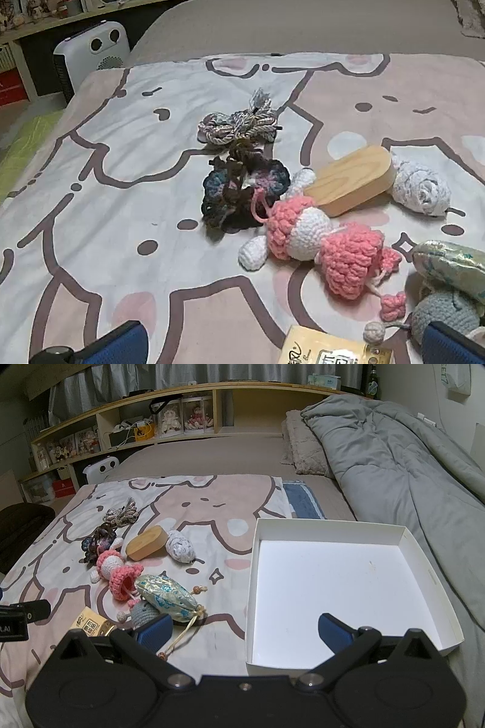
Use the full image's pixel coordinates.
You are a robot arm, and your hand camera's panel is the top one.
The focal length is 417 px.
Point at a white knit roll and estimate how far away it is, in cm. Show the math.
Location: (419, 187)
Endpoints: (412, 212), (425, 165)
Apparent span = √((425 - 412)² + (212 - 165)²) = 49 px
True span ≈ 4.7 cm
Depth = focal length · true span / apparent span = 417 · 4.7 / 49 = 40.0 cm
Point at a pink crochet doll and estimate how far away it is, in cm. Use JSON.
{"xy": [314, 244], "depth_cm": 33.0}
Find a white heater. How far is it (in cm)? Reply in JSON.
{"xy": [94, 55], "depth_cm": 99.7}
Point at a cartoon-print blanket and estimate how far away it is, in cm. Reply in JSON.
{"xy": [108, 178], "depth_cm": 45.1}
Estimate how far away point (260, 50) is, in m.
0.714
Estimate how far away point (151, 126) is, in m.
0.528
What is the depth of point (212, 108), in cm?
56.0
